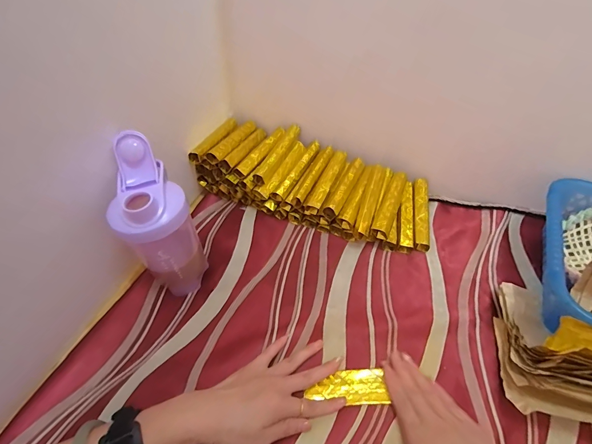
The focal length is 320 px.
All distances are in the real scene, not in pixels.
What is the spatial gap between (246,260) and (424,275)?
0.868ft

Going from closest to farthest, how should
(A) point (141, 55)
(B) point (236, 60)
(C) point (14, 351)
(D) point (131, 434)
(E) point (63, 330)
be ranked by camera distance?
1. (D) point (131, 434)
2. (C) point (14, 351)
3. (E) point (63, 330)
4. (A) point (141, 55)
5. (B) point (236, 60)

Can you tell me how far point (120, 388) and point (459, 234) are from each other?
1.680 ft

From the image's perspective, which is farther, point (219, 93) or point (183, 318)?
point (219, 93)

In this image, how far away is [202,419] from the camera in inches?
12.12

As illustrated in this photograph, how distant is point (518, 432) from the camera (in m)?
0.326

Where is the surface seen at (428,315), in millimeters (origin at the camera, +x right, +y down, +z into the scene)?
(171, 121, 415)

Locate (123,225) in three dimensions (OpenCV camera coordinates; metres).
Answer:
(-0.185, 0.004, 0.344)

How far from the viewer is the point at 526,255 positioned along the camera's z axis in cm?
46.7

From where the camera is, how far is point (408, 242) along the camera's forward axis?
1.574 feet

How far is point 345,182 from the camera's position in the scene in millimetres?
519

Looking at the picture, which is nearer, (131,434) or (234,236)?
(131,434)

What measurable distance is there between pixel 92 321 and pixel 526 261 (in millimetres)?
601

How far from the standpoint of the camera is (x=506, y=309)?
1.283 ft

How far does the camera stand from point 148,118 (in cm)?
50.0

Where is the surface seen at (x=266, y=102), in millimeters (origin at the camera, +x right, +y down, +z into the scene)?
(-57, -233, 627)

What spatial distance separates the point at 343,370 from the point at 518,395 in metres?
0.183

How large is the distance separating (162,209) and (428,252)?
14.88 inches

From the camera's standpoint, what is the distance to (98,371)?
0.389 m

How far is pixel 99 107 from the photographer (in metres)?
0.407

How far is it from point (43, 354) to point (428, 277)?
0.491 metres

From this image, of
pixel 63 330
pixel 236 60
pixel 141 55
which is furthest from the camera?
pixel 236 60
